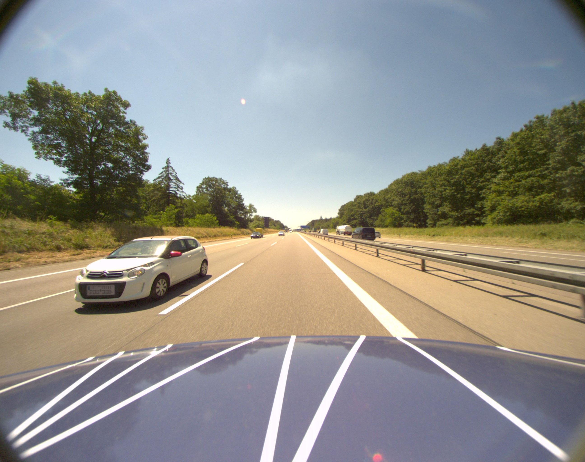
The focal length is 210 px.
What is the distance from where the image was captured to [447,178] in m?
47.0

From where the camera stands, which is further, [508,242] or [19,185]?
[508,242]

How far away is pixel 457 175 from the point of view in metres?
46.1

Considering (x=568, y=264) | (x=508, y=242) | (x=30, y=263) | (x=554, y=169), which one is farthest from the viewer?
(x=554, y=169)

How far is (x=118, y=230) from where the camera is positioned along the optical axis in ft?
66.7

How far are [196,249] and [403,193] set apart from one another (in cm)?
7592

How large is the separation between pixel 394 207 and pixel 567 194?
46455mm

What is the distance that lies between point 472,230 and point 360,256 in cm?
2969

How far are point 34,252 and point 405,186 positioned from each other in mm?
79166

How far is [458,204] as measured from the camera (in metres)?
46.4

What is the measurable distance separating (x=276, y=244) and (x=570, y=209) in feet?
126

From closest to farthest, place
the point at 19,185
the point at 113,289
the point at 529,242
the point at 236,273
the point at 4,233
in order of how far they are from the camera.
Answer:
the point at 113,289
the point at 236,273
the point at 4,233
the point at 19,185
the point at 529,242

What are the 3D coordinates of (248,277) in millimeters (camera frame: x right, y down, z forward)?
(-1616, 1594, 7378)

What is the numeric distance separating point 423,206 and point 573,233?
4633cm

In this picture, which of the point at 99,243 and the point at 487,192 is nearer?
the point at 99,243

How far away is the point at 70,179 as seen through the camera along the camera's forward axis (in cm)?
2338

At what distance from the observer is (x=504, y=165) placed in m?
36.6

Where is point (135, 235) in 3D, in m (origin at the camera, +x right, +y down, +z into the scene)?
(-16.75, 0.19, 21.72)

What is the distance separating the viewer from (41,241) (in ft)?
44.3

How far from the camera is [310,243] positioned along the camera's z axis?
25.0m

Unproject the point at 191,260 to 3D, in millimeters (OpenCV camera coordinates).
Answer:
(-3114, 828, 6290)

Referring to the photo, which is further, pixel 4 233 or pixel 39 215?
pixel 39 215

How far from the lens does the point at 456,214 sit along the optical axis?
45055mm
